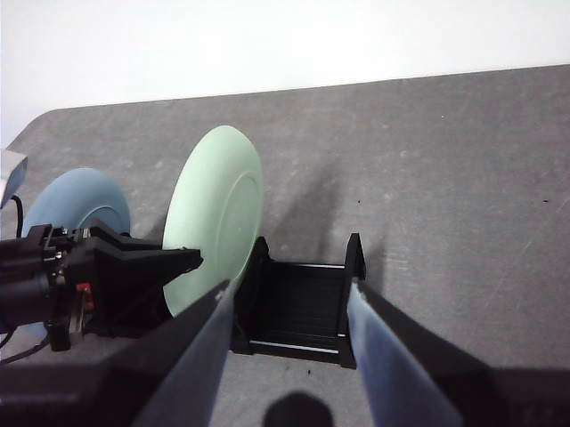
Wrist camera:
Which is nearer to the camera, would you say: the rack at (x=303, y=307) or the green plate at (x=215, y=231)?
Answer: the green plate
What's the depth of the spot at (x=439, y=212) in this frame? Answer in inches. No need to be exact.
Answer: 20 inches
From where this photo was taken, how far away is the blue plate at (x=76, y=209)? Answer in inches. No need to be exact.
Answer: 16 inches
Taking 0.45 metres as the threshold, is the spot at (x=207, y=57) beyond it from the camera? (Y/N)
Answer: Y
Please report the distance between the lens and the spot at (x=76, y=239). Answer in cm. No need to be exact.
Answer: 31 centimetres
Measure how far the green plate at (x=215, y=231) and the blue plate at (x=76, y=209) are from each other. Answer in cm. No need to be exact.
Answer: 18 centimetres
